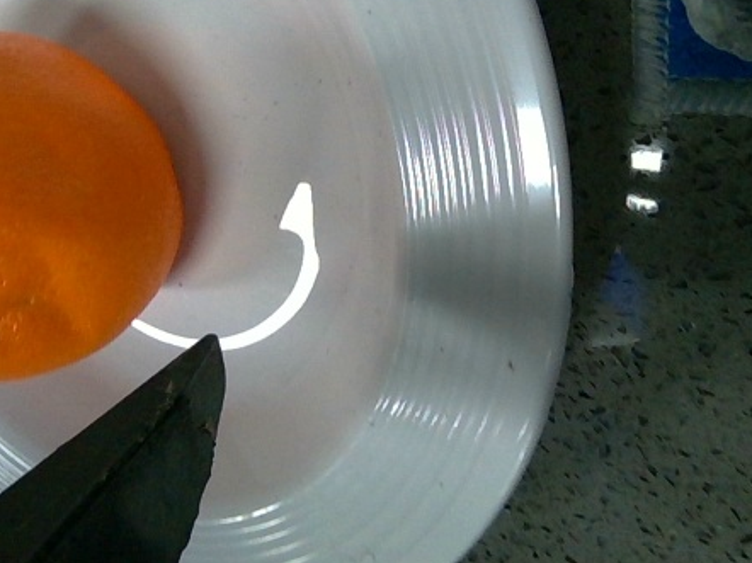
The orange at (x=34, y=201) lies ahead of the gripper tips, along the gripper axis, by 0.025 metres.
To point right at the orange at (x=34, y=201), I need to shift 0.076 metres to the left and 0.011 metres up.
